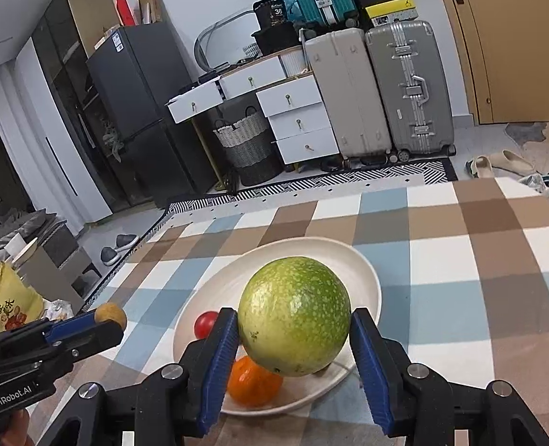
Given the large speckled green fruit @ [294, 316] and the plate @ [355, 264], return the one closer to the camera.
large speckled green fruit
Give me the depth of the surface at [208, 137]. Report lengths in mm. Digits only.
2160
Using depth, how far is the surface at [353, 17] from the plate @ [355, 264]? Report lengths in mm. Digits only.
1660
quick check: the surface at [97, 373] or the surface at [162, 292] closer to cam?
surface at [97, 373]
